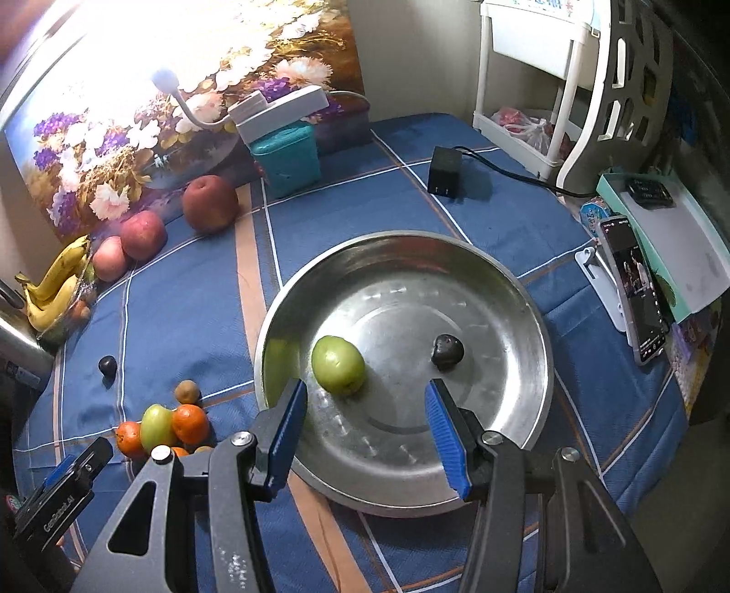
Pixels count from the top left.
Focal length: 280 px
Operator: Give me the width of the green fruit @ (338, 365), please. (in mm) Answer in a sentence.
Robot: The estimated width of the green fruit @ (338, 365) is 40 mm.
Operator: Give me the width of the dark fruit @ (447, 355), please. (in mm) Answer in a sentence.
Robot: The estimated width of the dark fruit @ (447, 355) is 28 mm.
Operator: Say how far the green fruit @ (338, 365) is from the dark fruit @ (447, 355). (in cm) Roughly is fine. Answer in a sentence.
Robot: The vector from the green fruit @ (338, 365) to the dark fruit @ (447, 355) has a length of 8 cm.
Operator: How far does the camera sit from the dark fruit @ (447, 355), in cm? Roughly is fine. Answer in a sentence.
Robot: The dark fruit @ (447, 355) has a depth from the camera of 21 cm.
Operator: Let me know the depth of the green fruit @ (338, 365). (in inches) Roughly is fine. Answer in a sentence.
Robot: The estimated depth of the green fruit @ (338, 365) from the camera is 8 in.
